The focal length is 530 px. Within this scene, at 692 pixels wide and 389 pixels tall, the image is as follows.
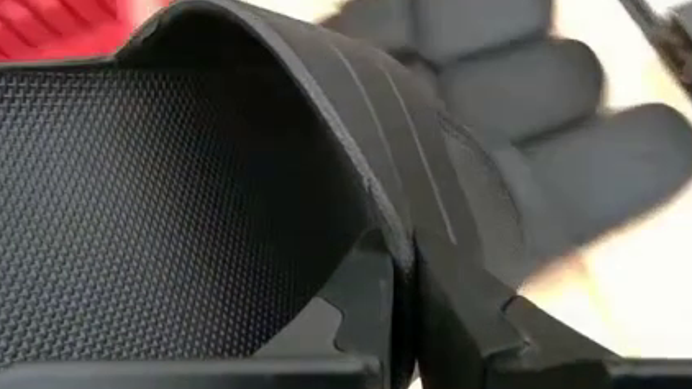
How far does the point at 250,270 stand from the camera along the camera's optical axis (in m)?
0.148

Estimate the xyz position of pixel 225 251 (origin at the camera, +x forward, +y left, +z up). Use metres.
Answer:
(0.148, 0.033, -0.016)

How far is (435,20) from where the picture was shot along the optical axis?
459 millimetres

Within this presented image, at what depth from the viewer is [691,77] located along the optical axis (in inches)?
15.77

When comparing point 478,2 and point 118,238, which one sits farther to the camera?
point 478,2

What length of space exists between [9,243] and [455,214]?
11.0 cm

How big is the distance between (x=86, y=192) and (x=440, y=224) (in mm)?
94

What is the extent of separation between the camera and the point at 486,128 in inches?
16.44

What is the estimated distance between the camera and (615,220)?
372 millimetres

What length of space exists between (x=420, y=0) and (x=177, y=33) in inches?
14.64

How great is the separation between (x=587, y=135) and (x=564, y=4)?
148 mm

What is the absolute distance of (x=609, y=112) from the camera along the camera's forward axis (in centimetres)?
40.0

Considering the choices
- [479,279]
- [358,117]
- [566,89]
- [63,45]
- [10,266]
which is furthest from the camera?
[63,45]

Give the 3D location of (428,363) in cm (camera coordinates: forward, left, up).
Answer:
(8.5, -1.3, -2.7)

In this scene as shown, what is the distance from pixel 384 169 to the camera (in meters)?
0.104

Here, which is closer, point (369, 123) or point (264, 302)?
point (369, 123)

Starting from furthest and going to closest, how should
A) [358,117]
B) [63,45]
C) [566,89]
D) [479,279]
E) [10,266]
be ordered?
[63,45]
[566,89]
[10,266]
[358,117]
[479,279]

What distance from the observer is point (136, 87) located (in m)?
0.150

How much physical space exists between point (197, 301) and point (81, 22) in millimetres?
541

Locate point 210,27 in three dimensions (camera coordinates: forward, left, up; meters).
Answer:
(0.140, 0.036, 0.045)

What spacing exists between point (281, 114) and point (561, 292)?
31.0cm

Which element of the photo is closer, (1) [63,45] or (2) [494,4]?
(2) [494,4]

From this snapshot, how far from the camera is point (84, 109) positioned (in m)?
0.145
